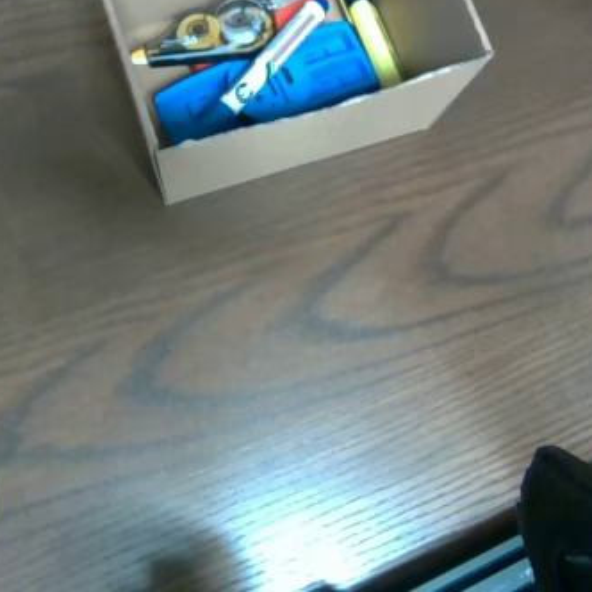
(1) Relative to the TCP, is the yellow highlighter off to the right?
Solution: Yep
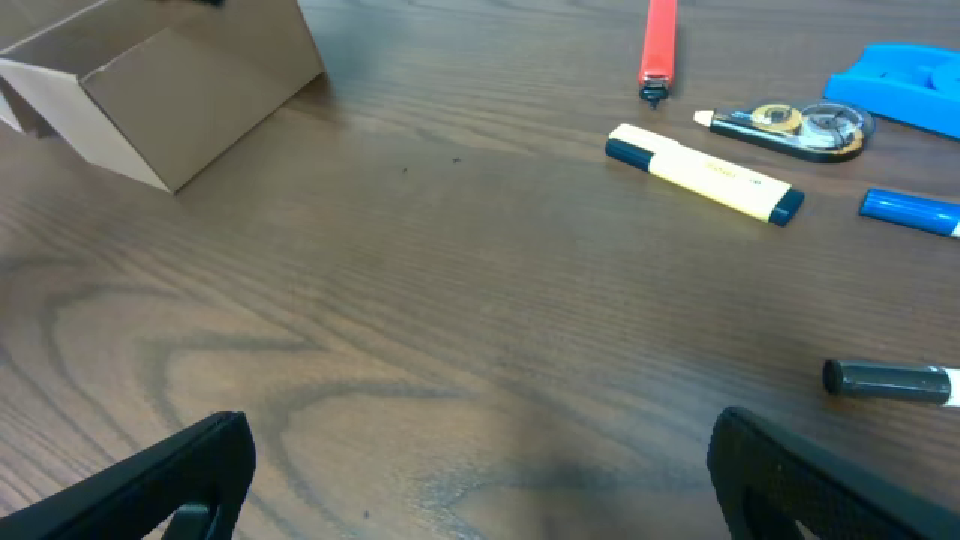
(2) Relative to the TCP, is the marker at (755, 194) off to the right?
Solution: Yep
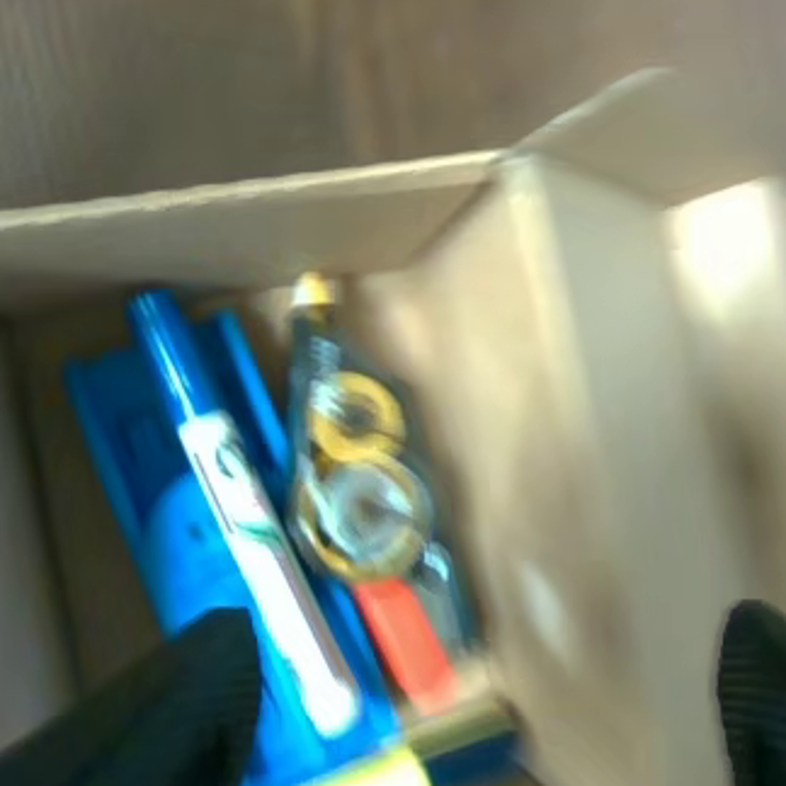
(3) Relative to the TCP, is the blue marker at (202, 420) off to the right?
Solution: Nope
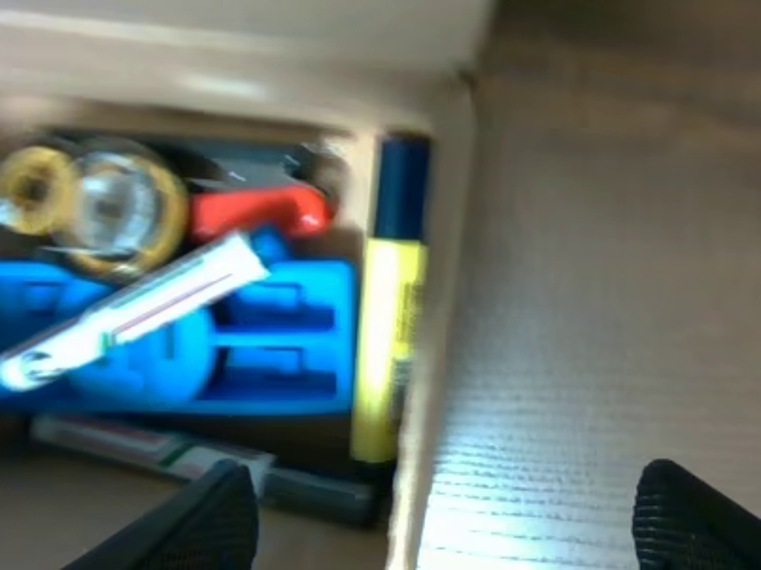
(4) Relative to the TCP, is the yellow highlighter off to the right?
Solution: Nope
